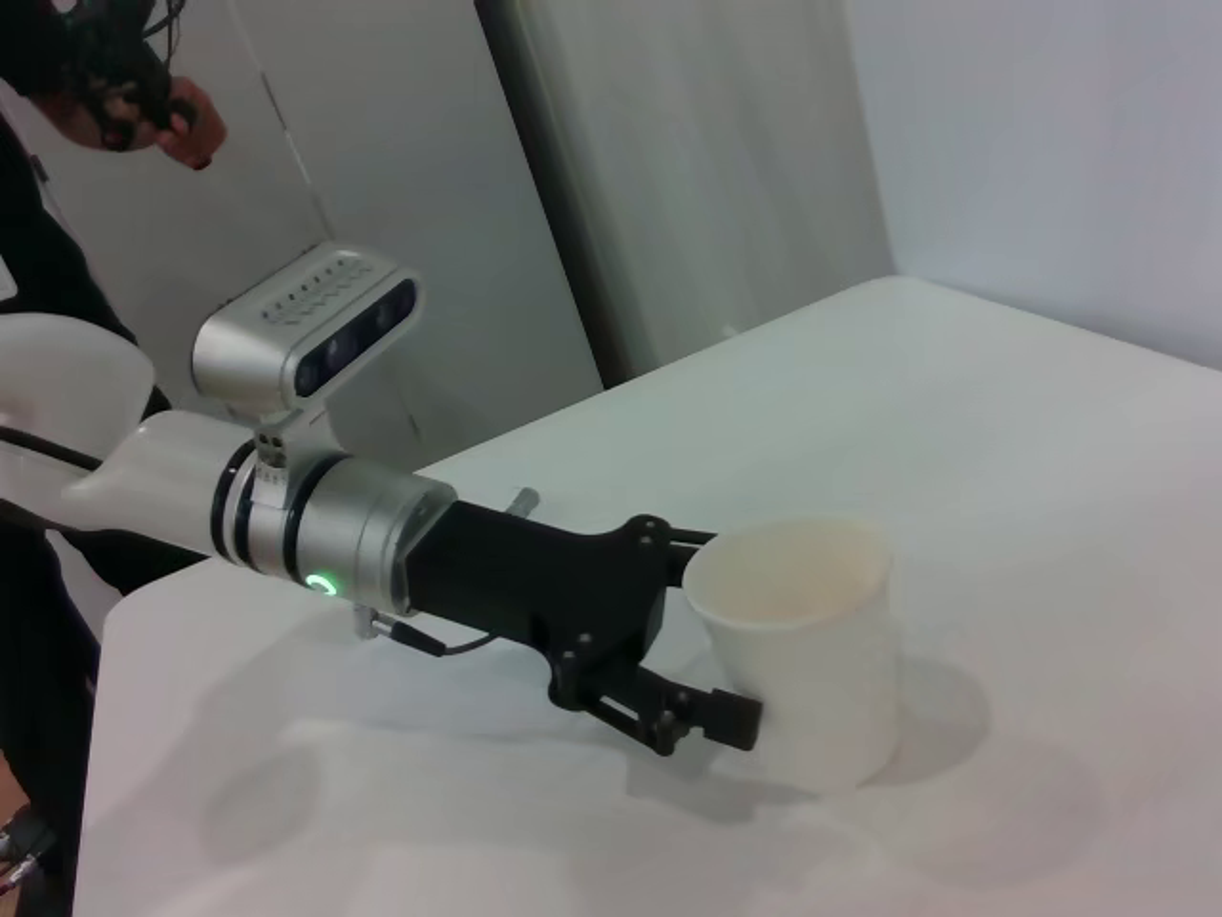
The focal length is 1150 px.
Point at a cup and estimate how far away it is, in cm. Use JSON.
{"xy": [802, 640], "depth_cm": 38.3}
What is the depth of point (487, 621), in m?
0.428
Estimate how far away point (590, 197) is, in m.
2.084
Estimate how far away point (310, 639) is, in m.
0.622
